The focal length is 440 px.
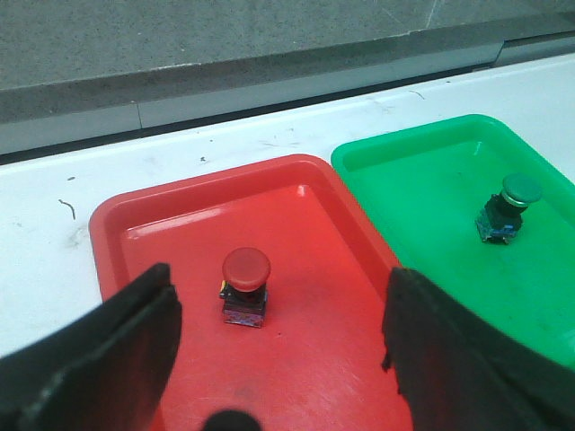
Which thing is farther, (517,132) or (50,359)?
(517,132)

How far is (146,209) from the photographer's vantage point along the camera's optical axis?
0.455m

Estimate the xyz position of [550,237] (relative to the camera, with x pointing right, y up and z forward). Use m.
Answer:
(0.296, -0.047, 0.501)

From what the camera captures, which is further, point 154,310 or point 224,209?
point 224,209

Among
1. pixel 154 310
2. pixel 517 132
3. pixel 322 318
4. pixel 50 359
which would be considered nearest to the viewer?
pixel 50 359

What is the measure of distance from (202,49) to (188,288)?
28.7cm

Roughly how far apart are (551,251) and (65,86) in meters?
0.551

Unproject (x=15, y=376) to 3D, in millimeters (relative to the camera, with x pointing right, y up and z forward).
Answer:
(-40, -26, 65)

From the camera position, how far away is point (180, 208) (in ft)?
1.544

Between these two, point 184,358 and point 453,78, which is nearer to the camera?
point 184,358

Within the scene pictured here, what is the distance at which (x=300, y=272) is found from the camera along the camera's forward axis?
0.439m

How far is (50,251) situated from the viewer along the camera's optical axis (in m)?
0.432

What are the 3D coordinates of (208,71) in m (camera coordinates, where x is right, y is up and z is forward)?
(-0.094, 0.147, 0.522)

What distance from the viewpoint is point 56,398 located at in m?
0.062

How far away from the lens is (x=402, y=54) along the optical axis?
63.5 cm

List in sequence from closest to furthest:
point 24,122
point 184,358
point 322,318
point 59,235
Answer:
point 184,358 → point 322,318 → point 59,235 → point 24,122

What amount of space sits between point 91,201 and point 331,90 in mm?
360

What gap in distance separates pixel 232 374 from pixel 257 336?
0.129 feet

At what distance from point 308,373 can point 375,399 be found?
58mm

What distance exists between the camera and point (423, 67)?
2.275 feet

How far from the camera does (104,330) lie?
7.8 cm

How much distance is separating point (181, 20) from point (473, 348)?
0.585 m

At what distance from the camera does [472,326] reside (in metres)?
0.082
